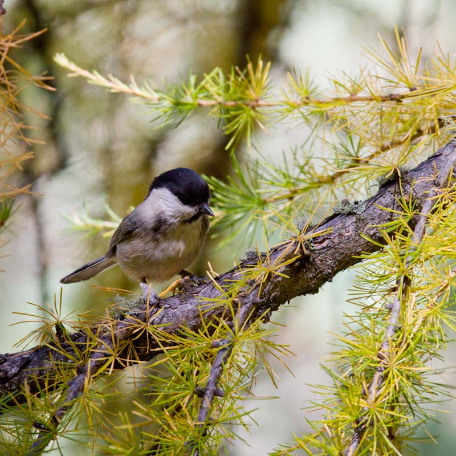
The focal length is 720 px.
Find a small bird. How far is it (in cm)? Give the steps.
Location: (157, 232)
Endpoints: (61, 282), (206, 185)
Size in pixels = sqrt((206 - 61)**2 + (282 - 185)**2) = 174 px
Physical size ~ 9.3 cm
Distance from the camera = focal length * physical size / size in pixels = 720 * 9.3 / 174 = 38.5 cm
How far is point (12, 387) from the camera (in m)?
0.29
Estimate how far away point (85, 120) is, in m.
0.50
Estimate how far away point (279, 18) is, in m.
0.51
